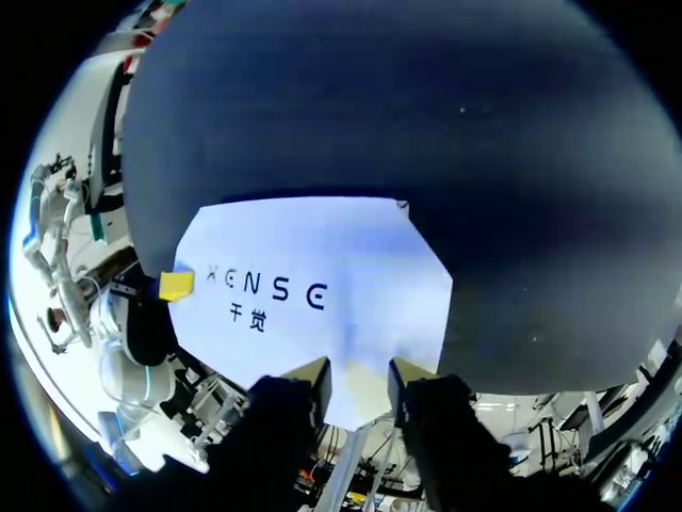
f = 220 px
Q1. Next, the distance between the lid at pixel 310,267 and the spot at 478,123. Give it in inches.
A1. Approx. 6.2 inches

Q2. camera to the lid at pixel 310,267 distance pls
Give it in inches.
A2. Approx. 5.7 inches

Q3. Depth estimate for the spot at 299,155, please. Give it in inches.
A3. Approx. 6.5 inches

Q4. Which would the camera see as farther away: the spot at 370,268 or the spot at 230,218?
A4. The spot at 230,218

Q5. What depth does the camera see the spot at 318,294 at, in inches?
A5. Approx. 5.6 inches

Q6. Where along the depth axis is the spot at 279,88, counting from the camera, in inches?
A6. Approx. 5.5 inches

